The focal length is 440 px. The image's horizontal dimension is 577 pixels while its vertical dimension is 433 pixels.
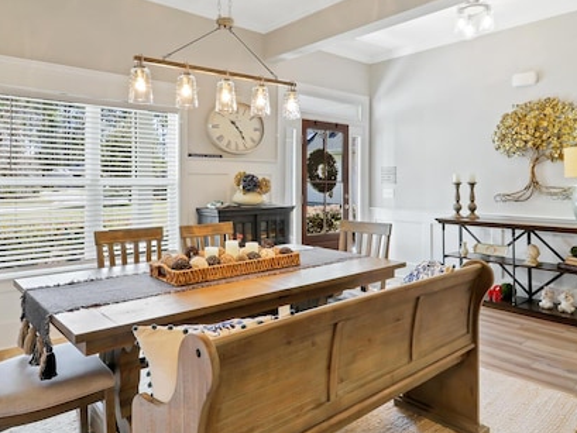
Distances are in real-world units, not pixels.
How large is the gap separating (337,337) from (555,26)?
4507 mm

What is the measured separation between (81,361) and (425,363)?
5.24 ft

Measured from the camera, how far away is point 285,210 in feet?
15.0

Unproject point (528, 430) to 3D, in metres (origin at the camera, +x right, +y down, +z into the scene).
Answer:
(1.24, 1.11, 2.51)

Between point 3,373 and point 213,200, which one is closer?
point 3,373

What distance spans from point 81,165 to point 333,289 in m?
2.40

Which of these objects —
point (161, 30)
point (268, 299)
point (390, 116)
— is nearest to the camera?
point (268, 299)

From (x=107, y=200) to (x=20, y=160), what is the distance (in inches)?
30.7

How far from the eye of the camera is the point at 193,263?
93.6 inches

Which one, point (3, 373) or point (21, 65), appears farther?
point (21, 65)

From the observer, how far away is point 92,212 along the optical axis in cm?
364

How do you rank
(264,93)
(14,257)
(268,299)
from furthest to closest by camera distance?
(14,257), (264,93), (268,299)

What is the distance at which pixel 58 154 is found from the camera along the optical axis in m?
3.39

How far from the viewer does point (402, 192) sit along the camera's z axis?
234 inches

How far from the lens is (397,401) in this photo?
2.71 meters

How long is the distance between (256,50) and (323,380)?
393cm

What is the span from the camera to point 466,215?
17.4 feet

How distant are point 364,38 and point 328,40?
1.38 meters

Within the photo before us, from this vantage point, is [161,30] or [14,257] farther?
[161,30]

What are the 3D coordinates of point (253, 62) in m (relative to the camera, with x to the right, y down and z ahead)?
(-0.39, -1.69, 4.67)

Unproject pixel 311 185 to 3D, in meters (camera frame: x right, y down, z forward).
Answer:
(0.27, -0.41, 5.67)

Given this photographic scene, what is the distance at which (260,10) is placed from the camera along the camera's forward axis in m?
4.26

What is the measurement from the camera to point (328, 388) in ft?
5.56
